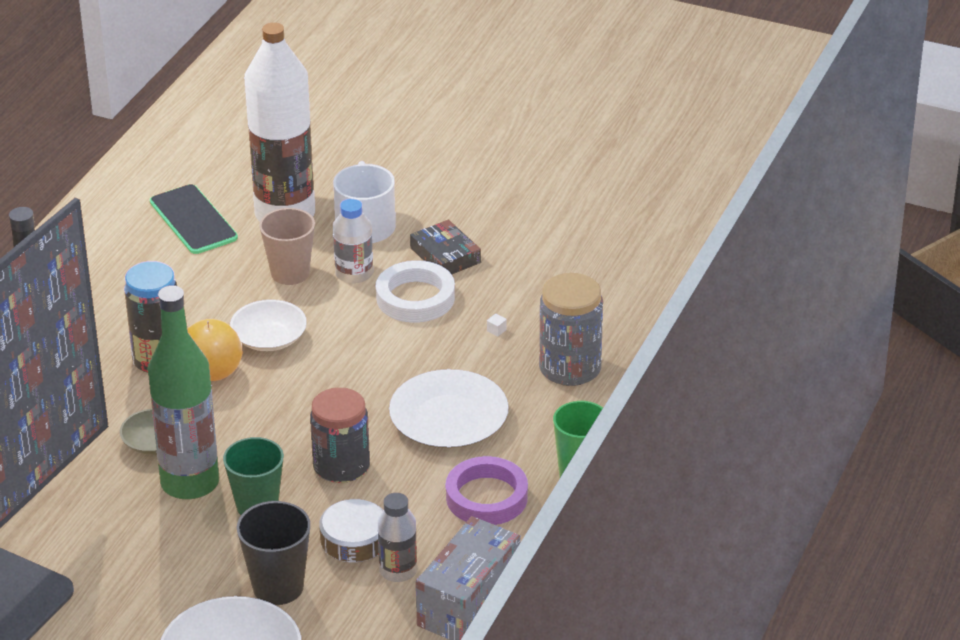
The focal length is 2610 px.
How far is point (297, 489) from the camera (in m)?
3.321
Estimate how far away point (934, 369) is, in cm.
459.8
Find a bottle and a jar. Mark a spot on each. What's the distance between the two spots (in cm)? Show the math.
Bottle: at (397, 539), depth: about 314.4 cm
Jar: at (571, 329), depth: about 341.1 cm
Difference across the image: about 33.4 cm
Depth difference = 341.1 - 314.4 = 26.7 cm
Total distance = sqrt(difference across the image^2 + depth difference^2) = sqrt(33.4^2 + 26.7^2) = 42.8 cm
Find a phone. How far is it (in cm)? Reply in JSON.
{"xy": [193, 219], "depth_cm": 376.4}
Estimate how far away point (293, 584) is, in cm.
314.1
